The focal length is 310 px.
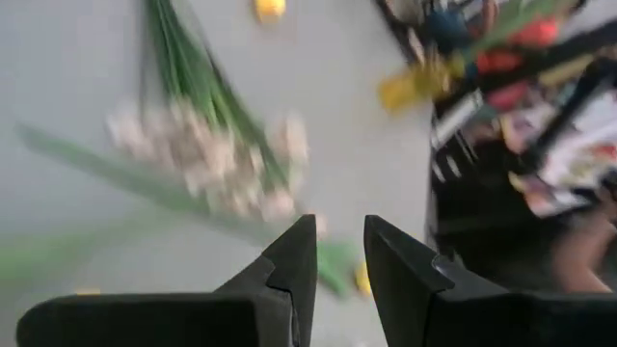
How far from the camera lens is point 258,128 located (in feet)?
0.879

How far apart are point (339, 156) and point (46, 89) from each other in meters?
0.273

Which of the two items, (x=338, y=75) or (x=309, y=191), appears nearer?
(x=309, y=191)

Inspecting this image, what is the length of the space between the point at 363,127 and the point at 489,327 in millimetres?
412

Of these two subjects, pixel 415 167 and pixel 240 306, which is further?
pixel 415 167

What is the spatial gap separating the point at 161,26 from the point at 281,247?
215 millimetres

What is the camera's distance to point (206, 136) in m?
0.225

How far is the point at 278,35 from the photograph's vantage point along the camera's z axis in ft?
1.124

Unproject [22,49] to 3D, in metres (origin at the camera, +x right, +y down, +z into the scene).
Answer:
(-0.156, -0.069, 0.168)

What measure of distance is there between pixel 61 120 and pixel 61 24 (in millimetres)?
61

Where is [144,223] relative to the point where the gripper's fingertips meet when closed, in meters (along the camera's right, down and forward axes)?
(-0.113, 0.010, 0.082)

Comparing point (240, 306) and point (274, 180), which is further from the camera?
point (274, 180)

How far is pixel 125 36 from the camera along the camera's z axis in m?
0.212

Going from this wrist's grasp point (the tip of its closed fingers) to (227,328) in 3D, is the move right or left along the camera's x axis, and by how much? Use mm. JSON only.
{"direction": "left", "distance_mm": 20}

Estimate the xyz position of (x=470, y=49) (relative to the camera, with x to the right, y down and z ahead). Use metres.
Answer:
(0.233, -0.186, 0.454)

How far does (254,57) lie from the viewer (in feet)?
1.004

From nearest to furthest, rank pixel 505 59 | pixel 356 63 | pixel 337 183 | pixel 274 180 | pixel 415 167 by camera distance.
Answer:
pixel 274 180
pixel 337 183
pixel 356 63
pixel 415 167
pixel 505 59

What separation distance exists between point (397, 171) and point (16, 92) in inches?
17.26

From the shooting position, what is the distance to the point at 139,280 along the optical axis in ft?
0.594

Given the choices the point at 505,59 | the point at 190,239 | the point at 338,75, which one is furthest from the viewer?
the point at 505,59

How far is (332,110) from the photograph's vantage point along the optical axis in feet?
1.280

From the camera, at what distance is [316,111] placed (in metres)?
0.363

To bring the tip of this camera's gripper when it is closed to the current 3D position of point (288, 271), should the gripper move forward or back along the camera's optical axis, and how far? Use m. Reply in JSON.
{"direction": "back", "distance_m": 0.043}

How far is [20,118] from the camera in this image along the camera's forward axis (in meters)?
0.159

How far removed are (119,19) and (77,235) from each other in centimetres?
14.7

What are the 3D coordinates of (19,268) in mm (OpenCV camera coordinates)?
(-137, 43, 145)

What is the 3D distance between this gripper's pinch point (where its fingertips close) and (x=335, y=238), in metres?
0.224
